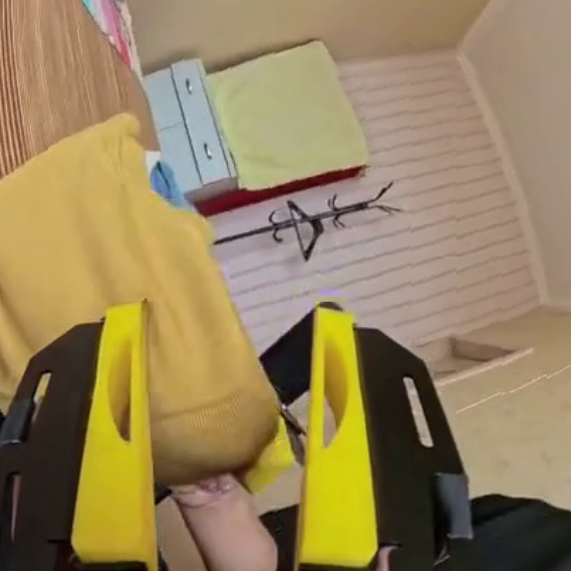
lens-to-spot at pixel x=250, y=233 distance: 3.0 meters
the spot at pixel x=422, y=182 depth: 3.3 meters
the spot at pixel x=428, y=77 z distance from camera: 3.3 meters
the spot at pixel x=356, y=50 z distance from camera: 3.1 meters
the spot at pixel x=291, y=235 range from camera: 3.1 meters
